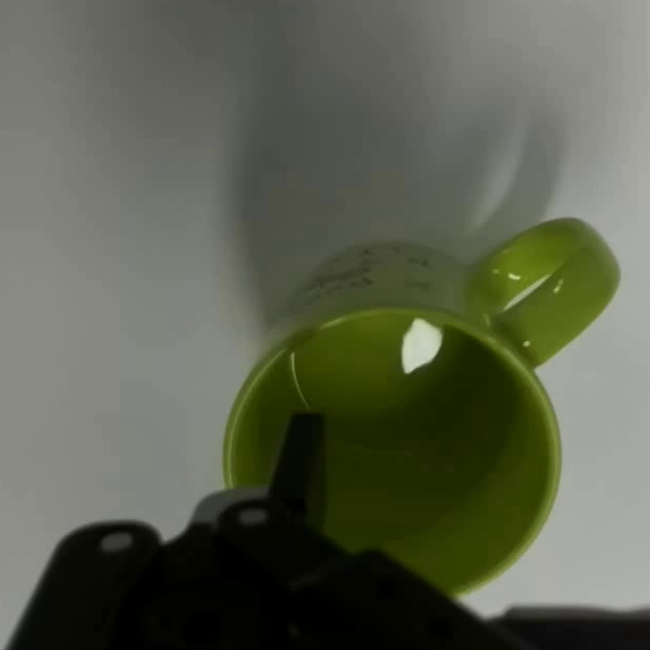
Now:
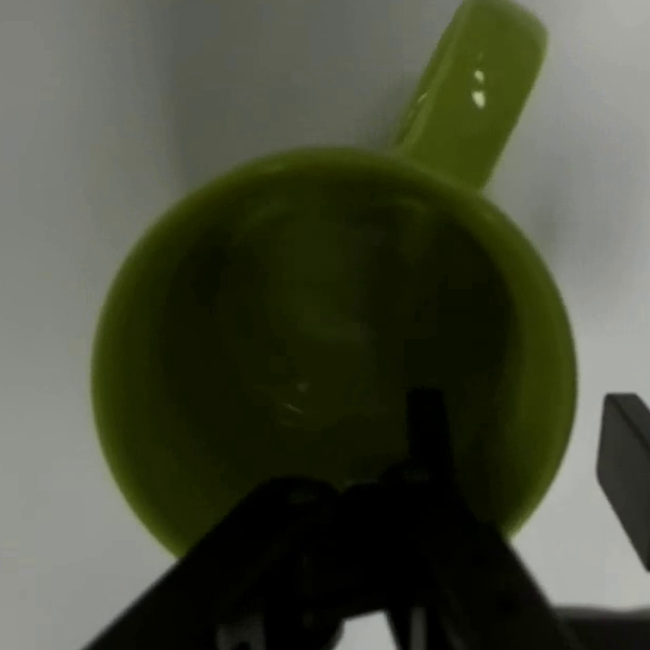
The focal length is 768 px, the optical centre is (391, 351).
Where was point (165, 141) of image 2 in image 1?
[248, 306]
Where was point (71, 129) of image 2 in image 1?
[178, 302]
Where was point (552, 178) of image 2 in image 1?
hidden
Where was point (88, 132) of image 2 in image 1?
[190, 303]
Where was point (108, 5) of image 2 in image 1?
[200, 213]
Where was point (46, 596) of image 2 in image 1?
hidden
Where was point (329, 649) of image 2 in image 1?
on the gripper
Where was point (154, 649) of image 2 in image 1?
on the gripper
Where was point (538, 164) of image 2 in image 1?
hidden
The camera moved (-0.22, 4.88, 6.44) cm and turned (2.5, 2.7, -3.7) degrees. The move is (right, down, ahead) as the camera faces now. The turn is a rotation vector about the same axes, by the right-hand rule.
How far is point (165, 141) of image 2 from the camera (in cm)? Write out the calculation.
Same point in image 1: (248, 306)
Lens distortion: small
With the camera's turn undone = (248, 306) rotated by (-2.5, -2.7, 3.7) degrees = (213, 329)
Disparity in y = 329 − 141 = 188 px
Pixels from centre = 329 − 351 = -22 px
Depth = (focal length × move down − pixels from centre × move ahead) ÷ disparity = (768 × 4.88 − (-22) × 6.44) ÷ 188 = (3747.84 − (-141.68)) ÷ 188 = 3889.52 ÷ 188 = 20.7 cm
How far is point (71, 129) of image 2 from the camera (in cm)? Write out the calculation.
Same point in image 1: (178, 302)
Lens distortion: small
With the camera's turn undone = (178, 302) rotated by (-2.5, -2.7, 3.7) degrees = (142, 320)
Disparity in y = 320 − 129 = 191 px
Pixels from centre = 320 − 351 = -31 px
Depth = (focal length × move down − pixels from centre × move ahead) ÷ disparity = (768 × 4.88 − (-31) × 6.44) ÷ 191 = (3747.84 − (-199.64)) ÷ 191 = 3947.48 ÷ 191 = 20.7 cm
